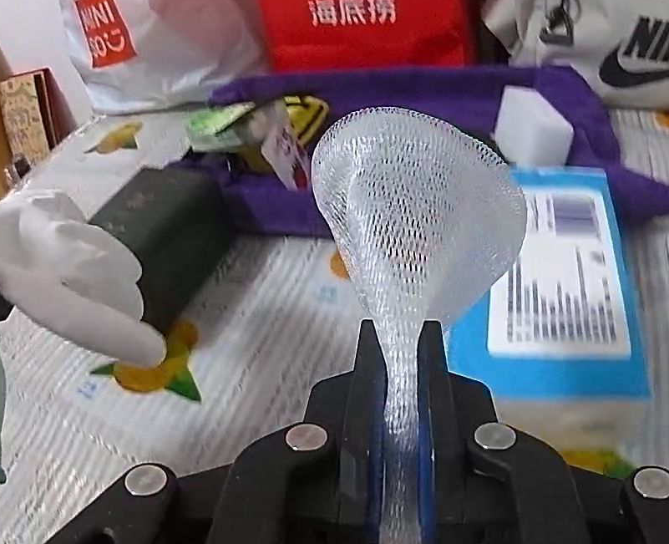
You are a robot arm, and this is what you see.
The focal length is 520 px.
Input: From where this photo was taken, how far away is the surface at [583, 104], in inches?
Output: 14.6
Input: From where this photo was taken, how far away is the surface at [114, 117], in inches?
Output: 24.0
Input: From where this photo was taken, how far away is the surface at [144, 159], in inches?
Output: 20.0
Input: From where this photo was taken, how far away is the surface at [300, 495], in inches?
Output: 2.8
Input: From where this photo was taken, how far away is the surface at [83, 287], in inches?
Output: 7.2
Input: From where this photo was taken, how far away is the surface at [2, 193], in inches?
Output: 37.3
